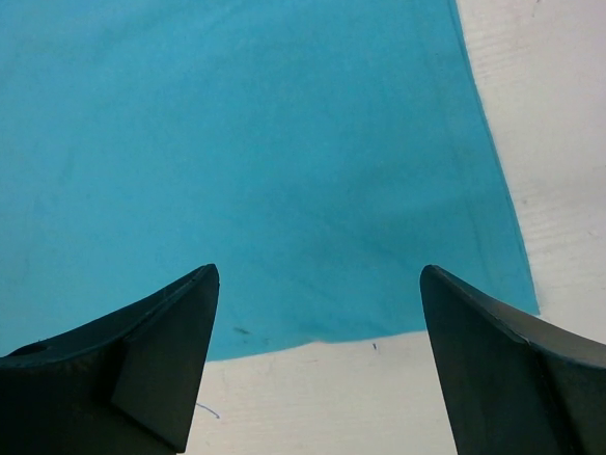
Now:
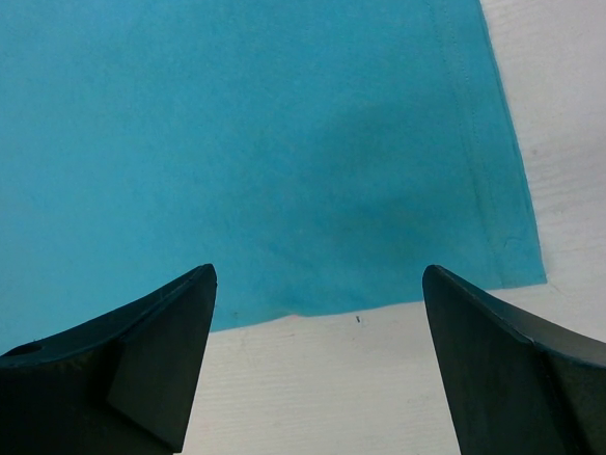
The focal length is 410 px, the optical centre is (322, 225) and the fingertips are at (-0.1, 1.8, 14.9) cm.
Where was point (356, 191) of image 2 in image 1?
[368, 229]
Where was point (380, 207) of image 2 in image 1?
[391, 245]
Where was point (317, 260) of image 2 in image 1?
[338, 292]
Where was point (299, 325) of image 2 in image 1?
[322, 351]
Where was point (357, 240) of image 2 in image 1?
[373, 275]
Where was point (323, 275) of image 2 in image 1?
[344, 306]
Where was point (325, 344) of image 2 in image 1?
[345, 369]
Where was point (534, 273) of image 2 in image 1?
[529, 306]
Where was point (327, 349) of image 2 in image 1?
[347, 374]
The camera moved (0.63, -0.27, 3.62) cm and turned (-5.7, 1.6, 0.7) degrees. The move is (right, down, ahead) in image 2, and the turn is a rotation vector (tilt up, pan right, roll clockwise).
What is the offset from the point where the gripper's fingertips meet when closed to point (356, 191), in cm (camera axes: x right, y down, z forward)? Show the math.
In image 1: (368, 229)
Lens distortion: small
With the camera's turn undone = (368, 229) rotated by (5.7, -1.6, -0.7) degrees = (356, 188)
Shift in y = 188 − 191 = -3 px, too small to triangulate
Estimated depth ≈ 20.5 cm
Right of the camera = (x − centre x) × depth ÷ focal length = (356 − 322) × 20.5 ÷ 410 = 1.7 cm
Down from the camera = (y − centre y) × depth ÷ focal length = (191 − 225) × 20.5 ÷ 410 = -1.7 cm
From the fingertips = (right, down, depth) − fingertips = (1.7, -1.7, 20.5) − (-0.1, 1.8, 14.9) = (1.8, -3.5, 5.6) cm
If I closed now, would that point be between the fingertips? no
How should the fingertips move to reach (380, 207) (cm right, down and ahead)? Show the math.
In image 1: (391, 245)
Lens distortion: small
With the camera's turn undone = (391, 245) rotated by (5.7, -1.6, -0.7) degrees = (379, 203)
Shift in y = 203 − 207 = -4 px, too small to triangulate
Estimated depth ≈ 20.6 cm
Right of the camera = (x − centre x) × depth ÷ focal length = (380 − 322) × 20.6 ÷ 410 = 2.9 cm
Down from the camera = (y − centre y) × depth ÷ focal length = (207 − 225) × 20.6 ÷ 410 = -0.9 cm
From the fingertips = (right, down, depth) − fingertips = (2.9, -0.9, 20.6) − (-0.1, 1.8, 14.9) = (3.0, -2.7, 5.7) cm
If I closed now, would that point be between the fingertips? no
